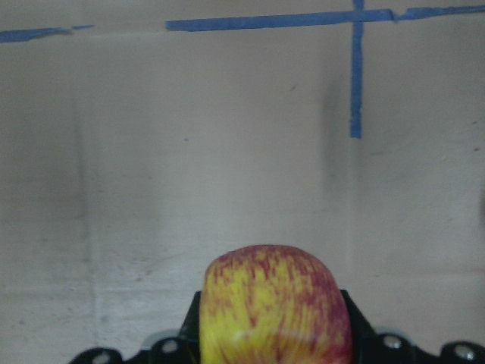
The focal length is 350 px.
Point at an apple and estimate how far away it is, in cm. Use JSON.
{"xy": [273, 309], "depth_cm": 12.2}
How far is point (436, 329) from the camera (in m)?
0.335
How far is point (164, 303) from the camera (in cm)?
33.6
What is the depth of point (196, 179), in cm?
31.8
